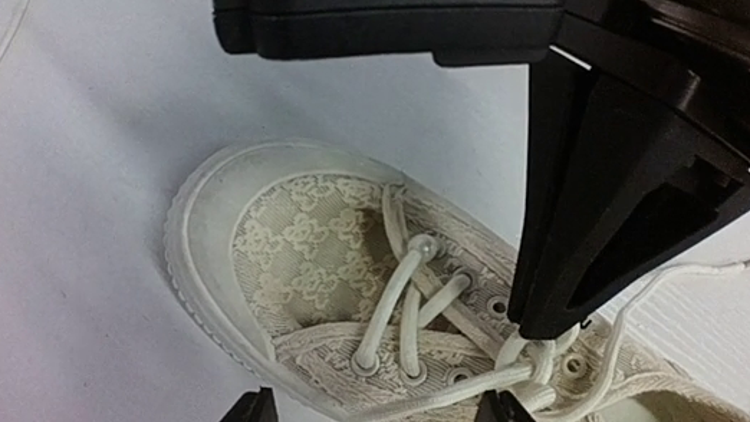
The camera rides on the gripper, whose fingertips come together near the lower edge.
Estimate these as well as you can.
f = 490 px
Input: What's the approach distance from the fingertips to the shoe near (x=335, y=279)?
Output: Roughly 7.5 cm ahead of the tips.
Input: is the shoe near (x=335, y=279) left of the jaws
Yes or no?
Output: Yes.
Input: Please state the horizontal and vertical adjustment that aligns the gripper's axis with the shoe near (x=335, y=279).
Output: It's 1.8 cm left and 2.4 cm down.
